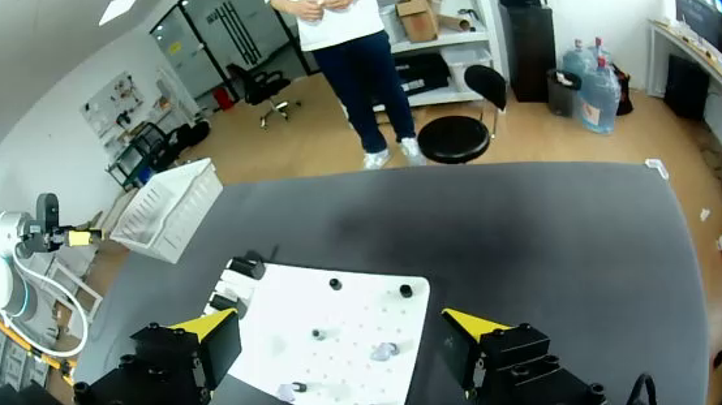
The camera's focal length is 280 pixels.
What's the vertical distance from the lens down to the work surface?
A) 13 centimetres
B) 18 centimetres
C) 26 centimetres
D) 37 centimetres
C)
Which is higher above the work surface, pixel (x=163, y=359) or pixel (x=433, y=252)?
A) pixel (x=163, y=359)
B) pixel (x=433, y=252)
A)
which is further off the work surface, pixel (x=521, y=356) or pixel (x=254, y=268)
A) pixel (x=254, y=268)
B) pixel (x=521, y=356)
B)
